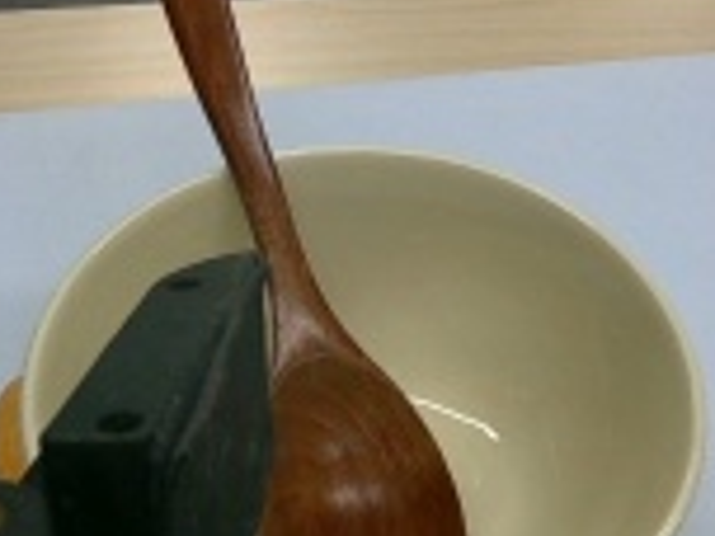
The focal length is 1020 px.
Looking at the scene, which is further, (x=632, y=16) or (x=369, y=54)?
(x=632, y=16)

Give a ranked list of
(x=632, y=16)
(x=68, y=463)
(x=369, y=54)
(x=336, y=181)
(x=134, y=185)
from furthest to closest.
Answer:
1. (x=632, y=16)
2. (x=369, y=54)
3. (x=134, y=185)
4. (x=336, y=181)
5. (x=68, y=463)

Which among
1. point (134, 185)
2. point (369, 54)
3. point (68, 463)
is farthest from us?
point (369, 54)

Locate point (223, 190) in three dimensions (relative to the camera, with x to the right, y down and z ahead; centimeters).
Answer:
(-2.8, -1.7, 22.1)

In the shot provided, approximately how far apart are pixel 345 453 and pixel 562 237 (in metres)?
0.065

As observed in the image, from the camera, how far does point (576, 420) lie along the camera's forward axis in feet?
0.714

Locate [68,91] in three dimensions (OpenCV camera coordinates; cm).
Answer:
(-10.7, -6.6, 38.9)

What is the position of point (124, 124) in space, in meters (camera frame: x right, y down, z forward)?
(-0.077, -0.048, 0.345)

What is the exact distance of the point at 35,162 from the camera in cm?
32.9

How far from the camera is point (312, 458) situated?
20.2cm

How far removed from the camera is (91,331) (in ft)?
0.658

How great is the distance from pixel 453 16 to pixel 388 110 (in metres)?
0.104

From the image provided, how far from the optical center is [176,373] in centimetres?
8.1

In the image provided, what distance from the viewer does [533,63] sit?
0.411m

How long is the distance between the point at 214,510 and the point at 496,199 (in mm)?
150

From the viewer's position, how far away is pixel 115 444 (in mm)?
71

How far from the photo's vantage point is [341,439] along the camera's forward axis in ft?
0.670

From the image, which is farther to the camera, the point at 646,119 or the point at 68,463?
the point at 646,119

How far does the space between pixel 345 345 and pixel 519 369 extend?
0.044 m

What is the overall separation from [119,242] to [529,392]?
0.095 m

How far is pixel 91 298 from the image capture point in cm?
20.1

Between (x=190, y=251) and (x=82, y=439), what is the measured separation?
15.0cm

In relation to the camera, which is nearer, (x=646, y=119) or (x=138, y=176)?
(x=138, y=176)
